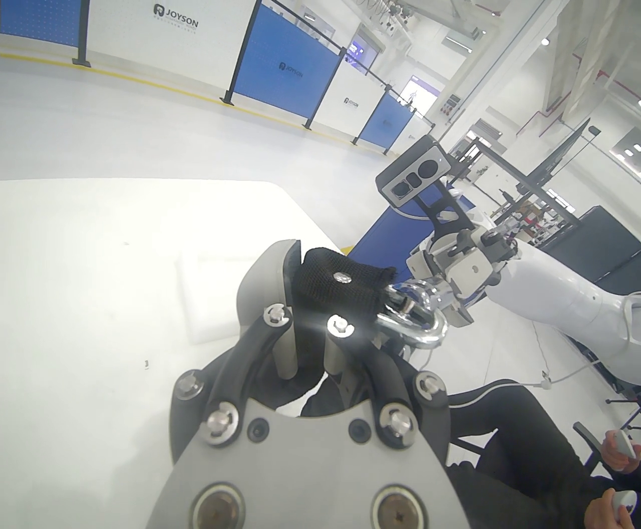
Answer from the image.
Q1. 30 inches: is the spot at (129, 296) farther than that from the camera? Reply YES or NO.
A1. NO.

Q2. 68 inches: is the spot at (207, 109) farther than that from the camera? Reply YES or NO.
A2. YES.

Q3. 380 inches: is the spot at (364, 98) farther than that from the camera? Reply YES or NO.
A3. NO.

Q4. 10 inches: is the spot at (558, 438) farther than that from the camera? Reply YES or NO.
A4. YES.

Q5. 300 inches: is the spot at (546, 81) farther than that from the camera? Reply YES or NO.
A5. NO.

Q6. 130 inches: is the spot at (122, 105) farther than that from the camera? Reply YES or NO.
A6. NO.

